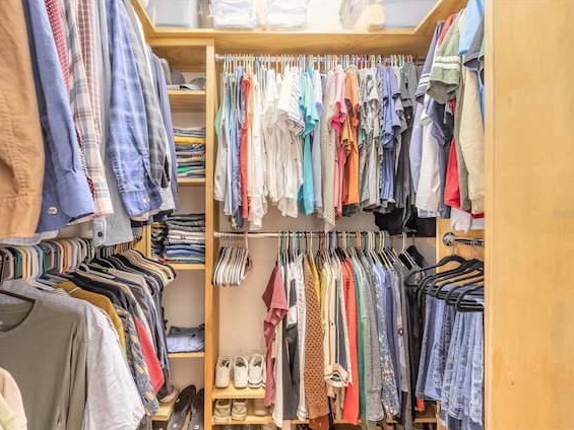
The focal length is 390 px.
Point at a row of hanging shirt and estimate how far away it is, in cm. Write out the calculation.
Location: (314, 136)
Edges: (216, 154), (411, 118)
Span in pixels = √((411 − 216)² + (154 − 118)²) = 198 px
Physical span ≈ 109.8 cm
Distance from the camera = focal length × physical span ÷ span in pixels = 390 × 109.8 ÷ 198 = 216.3 cm
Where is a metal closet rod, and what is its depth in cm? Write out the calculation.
Location: (310, 56)
Edges: (214, 58), (416, 58)
Span in pixels = 416 − 214 = 202 px
Physical span ≈ 118.3 cm
Distance from the camera = focal length × physical span ÷ span in pixels = 390 × 118.3 ÷ 202 = 228.4 cm
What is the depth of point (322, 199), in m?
2.197
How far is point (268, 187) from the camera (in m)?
2.187
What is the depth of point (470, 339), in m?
1.532
